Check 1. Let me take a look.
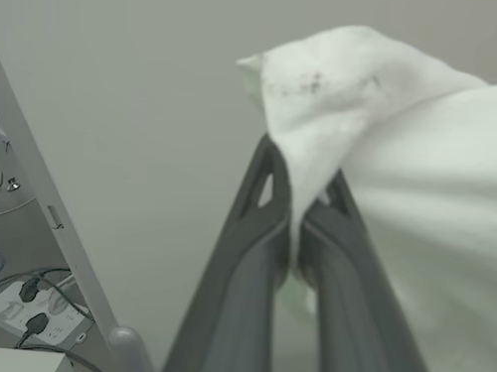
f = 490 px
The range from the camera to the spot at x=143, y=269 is 600 mm.
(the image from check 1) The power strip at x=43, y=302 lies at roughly 1042 mm from the camera.
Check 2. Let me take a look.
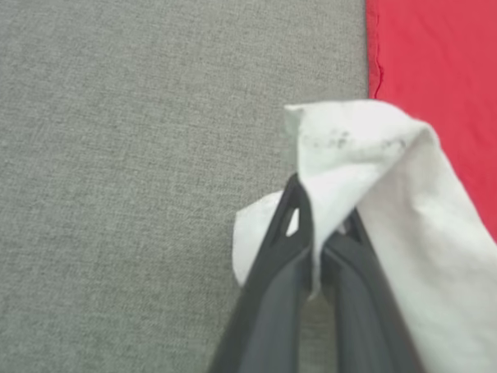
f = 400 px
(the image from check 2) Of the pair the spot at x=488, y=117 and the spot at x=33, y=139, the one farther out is the spot at x=488, y=117.
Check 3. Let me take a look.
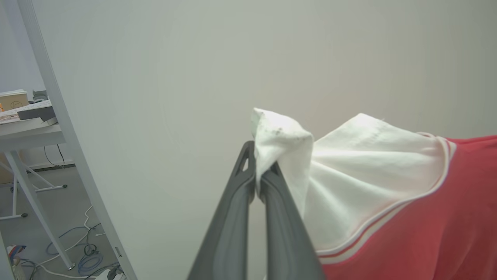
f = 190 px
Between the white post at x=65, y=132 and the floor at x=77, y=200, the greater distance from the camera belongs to the floor.
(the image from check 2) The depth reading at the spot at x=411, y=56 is 240 mm.
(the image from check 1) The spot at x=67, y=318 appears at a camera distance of 1011 mm.
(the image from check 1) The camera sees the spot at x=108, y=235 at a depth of 574 mm.
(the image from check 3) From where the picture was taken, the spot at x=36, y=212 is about 808 mm away.
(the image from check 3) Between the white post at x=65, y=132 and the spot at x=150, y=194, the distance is 209 mm.
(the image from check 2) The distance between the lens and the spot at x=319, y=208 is 79 mm.
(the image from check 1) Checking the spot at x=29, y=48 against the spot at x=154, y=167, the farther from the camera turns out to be the spot at x=154, y=167.
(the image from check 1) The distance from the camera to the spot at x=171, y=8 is 405 mm.
